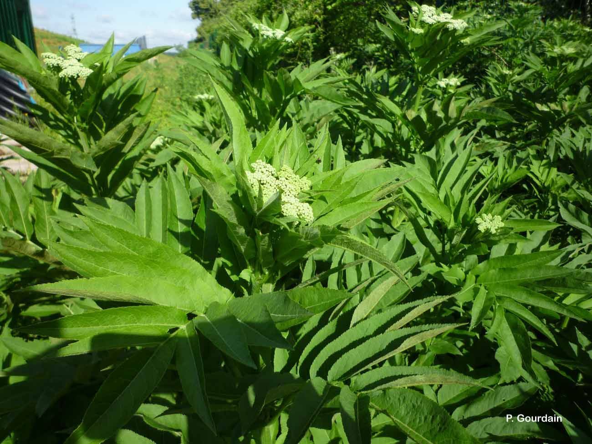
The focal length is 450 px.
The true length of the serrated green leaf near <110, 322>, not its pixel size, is 14.1 cm.
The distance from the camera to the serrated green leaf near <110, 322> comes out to 38.6 cm.
